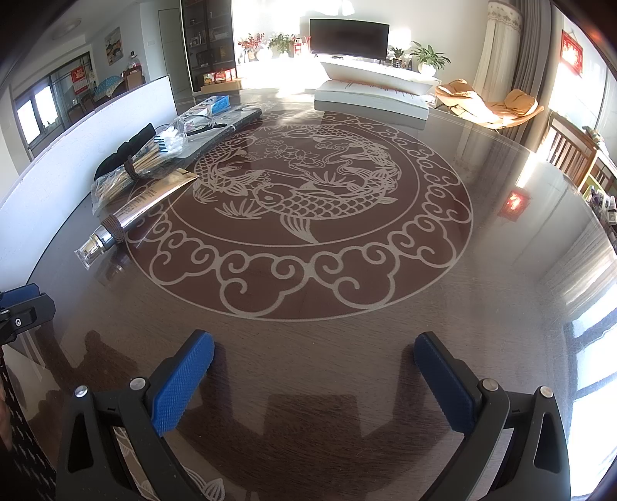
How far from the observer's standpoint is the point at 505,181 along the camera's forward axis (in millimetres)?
216

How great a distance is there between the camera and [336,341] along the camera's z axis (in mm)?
111

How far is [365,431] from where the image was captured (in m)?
0.084

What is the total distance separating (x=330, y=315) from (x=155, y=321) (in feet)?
0.334

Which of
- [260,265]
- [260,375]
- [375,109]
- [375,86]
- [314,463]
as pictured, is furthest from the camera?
[375,86]

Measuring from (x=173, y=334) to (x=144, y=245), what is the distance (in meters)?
0.084

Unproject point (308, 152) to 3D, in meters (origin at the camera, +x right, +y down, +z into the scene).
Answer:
(-0.004, -0.113, 0.219)

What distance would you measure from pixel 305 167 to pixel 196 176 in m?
0.105

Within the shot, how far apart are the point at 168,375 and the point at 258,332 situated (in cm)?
5.3

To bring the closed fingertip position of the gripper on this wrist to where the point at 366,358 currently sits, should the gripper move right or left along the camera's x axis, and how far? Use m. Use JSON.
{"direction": "right", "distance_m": 0.025}

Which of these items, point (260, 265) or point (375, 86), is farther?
point (375, 86)

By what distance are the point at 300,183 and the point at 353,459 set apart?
18.9 centimetres

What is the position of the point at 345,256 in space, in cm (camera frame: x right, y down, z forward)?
(2.0, -0.4, 14.1)

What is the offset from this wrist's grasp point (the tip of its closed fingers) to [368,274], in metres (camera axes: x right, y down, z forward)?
(0.032, -0.031, 0.005)

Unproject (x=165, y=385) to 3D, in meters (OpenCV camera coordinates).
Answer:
(-0.050, 0.041, 0.061)

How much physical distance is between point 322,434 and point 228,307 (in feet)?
0.264

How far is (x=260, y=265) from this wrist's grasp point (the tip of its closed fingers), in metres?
0.049

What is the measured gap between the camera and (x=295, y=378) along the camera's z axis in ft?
0.328

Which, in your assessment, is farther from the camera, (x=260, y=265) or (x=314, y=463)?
(x=260, y=265)

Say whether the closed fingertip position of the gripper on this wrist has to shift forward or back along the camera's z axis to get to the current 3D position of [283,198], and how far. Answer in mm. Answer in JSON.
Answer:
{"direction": "forward", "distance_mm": 44}

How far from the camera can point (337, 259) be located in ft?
0.458

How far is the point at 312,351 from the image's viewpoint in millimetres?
108

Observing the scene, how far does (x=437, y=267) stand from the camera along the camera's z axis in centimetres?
13.6

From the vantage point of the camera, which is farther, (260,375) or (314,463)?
(260,375)

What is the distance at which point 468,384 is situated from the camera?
2.38 inches

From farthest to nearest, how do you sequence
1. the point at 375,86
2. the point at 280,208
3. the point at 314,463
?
1. the point at 375,86
2. the point at 280,208
3. the point at 314,463

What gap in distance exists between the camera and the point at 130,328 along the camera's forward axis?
109mm
